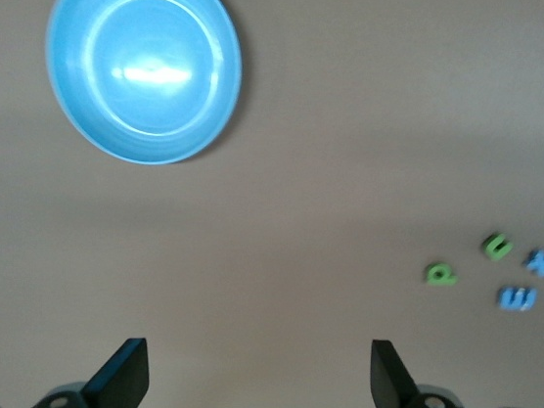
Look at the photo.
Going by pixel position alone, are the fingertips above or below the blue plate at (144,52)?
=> Below
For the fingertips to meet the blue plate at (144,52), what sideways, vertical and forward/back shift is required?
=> Left: 5.3 inches, then up: 8.4 inches, then forward: 9.8 inches
